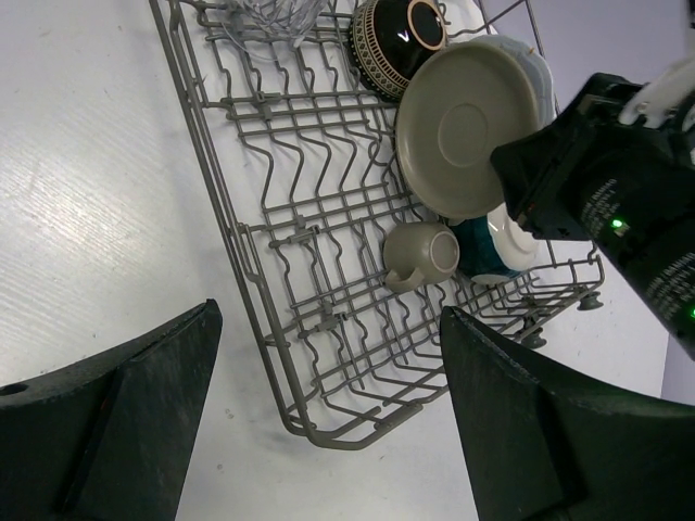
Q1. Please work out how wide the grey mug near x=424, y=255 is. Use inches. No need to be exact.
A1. 3 inches

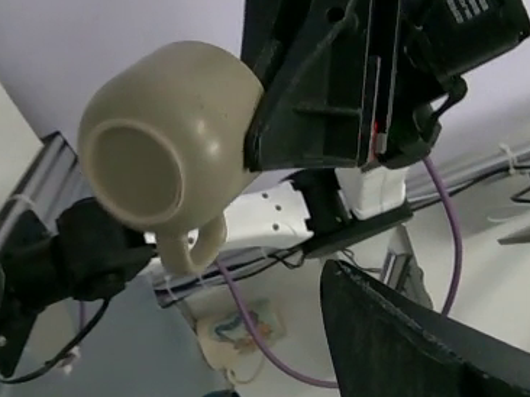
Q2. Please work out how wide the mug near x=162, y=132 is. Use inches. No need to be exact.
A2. 3 inches

